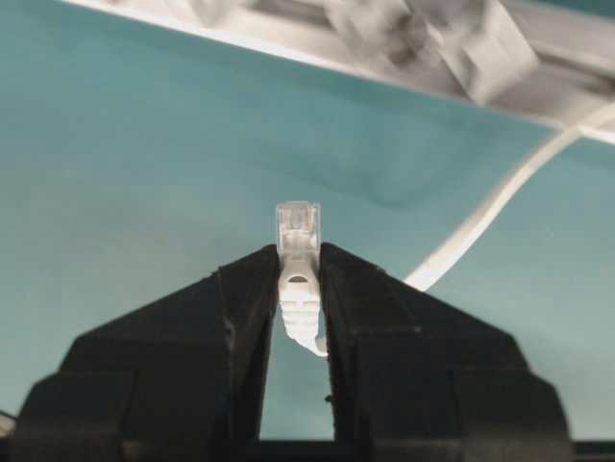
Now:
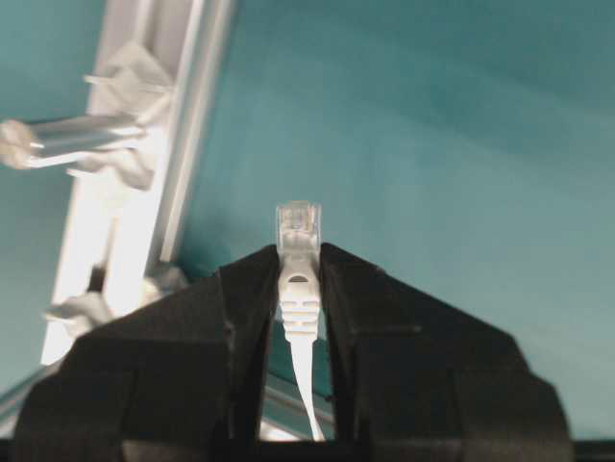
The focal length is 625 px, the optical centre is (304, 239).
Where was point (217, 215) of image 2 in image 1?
out of view
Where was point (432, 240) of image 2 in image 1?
out of view
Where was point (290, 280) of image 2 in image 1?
moved
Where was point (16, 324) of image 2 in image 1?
out of view
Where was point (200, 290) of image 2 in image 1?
on the gripper
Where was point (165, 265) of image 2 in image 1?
out of view
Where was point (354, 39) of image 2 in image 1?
out of view
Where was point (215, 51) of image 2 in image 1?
out of view
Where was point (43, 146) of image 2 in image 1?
out of view
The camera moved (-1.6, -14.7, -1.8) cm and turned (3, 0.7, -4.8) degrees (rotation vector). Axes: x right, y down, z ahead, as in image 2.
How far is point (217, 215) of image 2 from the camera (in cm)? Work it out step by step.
In image 1: out of view, so can't triangulate
Estimated depth ≈ 23.3 cm
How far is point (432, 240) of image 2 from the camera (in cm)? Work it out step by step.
In image 1: out of view, so can't triangulate
Estimated depth ≈ 21.2 cm
